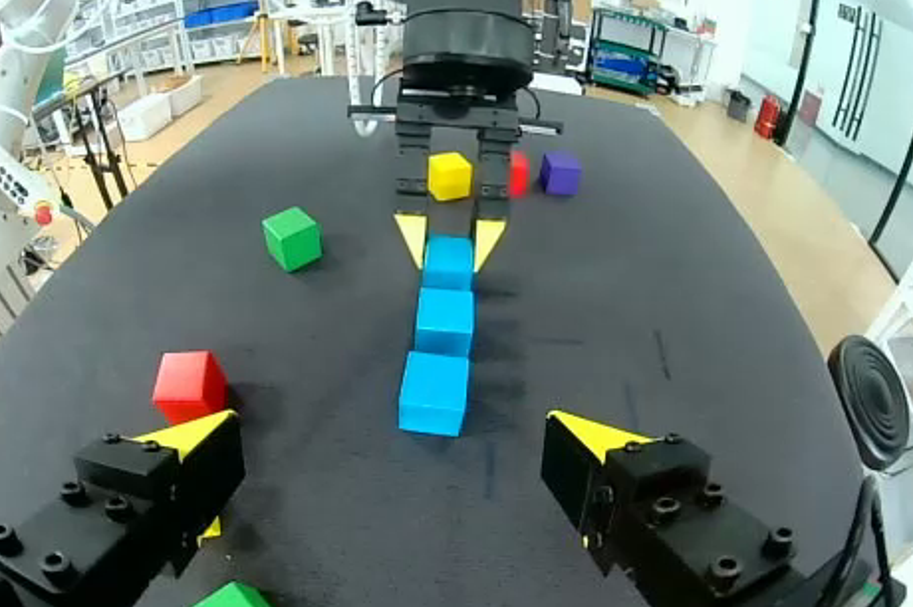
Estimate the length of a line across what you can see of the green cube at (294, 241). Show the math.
True span ≈ 4.0 cm
Edges: (283, 213), (304, 265)
Apparent span = √((304 − 283)² + (265 − 213)²) = 56 px
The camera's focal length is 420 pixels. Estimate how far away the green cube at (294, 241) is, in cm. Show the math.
Distance from the camera = focal length × true span / apparent span = 420 × 4.0 / 56 = 30.0 cm
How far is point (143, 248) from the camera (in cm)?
31.0
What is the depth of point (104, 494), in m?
0.056
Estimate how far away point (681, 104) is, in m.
3.241
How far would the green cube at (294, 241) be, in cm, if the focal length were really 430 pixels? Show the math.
Distance from the camera = focal length × true span / apparent span = 430 × 4.0 / 56 = 30.7 cm
